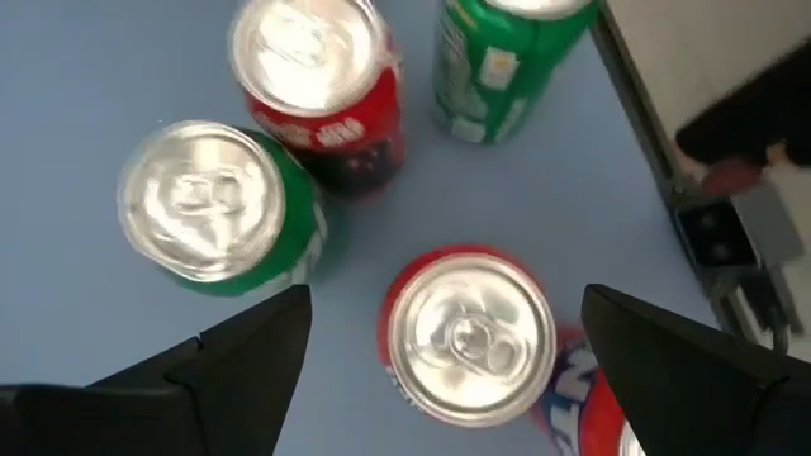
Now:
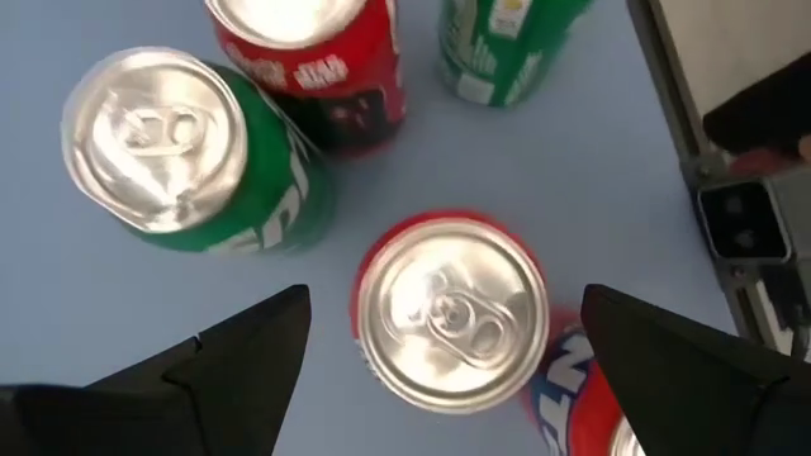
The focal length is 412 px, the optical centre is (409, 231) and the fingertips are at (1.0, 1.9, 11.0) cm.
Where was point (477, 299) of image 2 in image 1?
[492, 323]
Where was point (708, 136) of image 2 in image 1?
[682, 150]
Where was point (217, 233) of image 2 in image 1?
[256, 279]
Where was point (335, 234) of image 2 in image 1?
[350, 266]
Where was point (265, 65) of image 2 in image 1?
[290, 128]
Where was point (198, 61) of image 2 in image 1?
[237, 131]
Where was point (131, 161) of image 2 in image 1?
[181, 221]
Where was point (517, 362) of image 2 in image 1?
[531, 377]
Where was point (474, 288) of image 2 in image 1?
[488, 314]
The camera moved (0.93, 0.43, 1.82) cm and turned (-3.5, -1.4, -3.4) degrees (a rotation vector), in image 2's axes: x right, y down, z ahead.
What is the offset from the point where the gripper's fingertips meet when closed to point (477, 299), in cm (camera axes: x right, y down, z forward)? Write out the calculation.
In image 1: (492, 323)
Lens distortion: small
Without the rotation = (492, 323) rotated by (3.5, 1.4, 3.4) degrees = (497, 302)
Disparity in x = 497 - 477 = 20 px
Pixels from centre = 497 - 409 = 88 px
Depth = (focal length * move right - pixels from centre * move ahead) / disparity = (412 * 0.93 - 88 * 1.82) / 20 = (383.16 - 160.16) / 20 = 223 / 20 = 11.2 cm
Right of the camera = (x - centre x) * depth / focal length = (477 - 409) * 11.2 / 412 = 1.8 cm
Down from the camera = (y - centre y) * depth / focal length = (299 - 231) * 11.2 / 412 = 1.8 cm
From the fingertips = (right, down, depth) - fingertips = (1.8, 1.8, 11.2) - (1.0, 1.9, 11.0) = (0.8, -0.1, 0.2) cm
Would the fingertips close on that exact spot? yes
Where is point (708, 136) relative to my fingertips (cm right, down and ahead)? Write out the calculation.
In image 1: (682, 150)
Lens distortion: small, but the shift is too small to rely on once the turn is undone
Depth ~ 23.7 cm
Right of the camera ~ 17.5 cm
Down from the camera ~ -5.6 cm
From the fingertips = (right, down, depth) - fingertips = (17.5, -5.6, 23.7) - (1.0, 1.9, 11.0) = (16.5, -7.5, 12.7) cm
Would the fingertips close on that exact spot? no
